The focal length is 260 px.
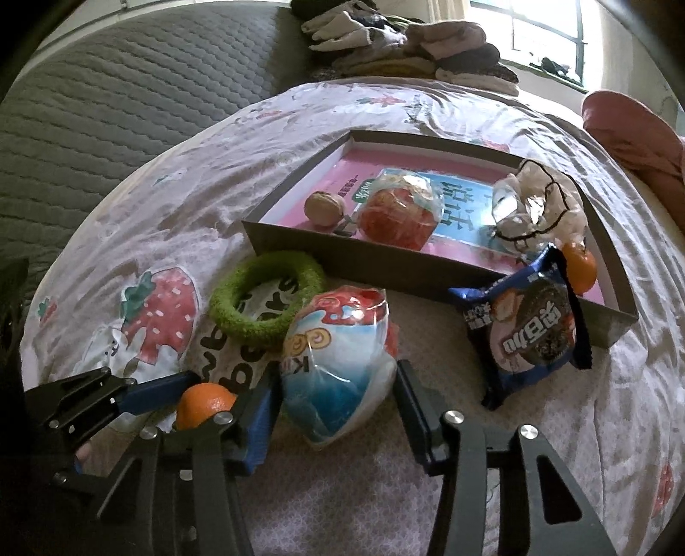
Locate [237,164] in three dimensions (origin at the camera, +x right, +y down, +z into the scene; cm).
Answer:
(-15.1, -20.0, 33.1)

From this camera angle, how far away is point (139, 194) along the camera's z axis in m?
0.33

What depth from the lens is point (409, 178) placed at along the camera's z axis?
0.507 feet

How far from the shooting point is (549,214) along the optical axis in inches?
5.53

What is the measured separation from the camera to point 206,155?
38.6 centimetres

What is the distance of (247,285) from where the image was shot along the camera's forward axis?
17.3cm

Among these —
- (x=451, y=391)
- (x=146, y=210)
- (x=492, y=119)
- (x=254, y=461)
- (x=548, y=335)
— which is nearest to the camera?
(x=254, y=461)

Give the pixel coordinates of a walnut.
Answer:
(324, 208)

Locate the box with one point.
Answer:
[300, 246]

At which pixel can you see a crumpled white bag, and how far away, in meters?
(535, 205), 0.158 meters

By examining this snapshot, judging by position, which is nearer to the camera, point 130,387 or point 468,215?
point 130,387

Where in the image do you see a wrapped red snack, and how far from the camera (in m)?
[398,214], 0.147 m

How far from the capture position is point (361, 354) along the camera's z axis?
90 mm

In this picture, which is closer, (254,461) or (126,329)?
(254,461)

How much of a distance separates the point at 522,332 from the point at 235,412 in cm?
12.4

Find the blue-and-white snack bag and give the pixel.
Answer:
[338,364]

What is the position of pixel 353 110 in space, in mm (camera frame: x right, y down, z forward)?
(28, -384, 431)

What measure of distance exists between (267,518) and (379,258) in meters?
0.16

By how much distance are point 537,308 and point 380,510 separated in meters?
0.12

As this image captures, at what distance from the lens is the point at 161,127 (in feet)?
1.60

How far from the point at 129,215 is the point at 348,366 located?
412 mm

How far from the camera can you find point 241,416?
0.08m
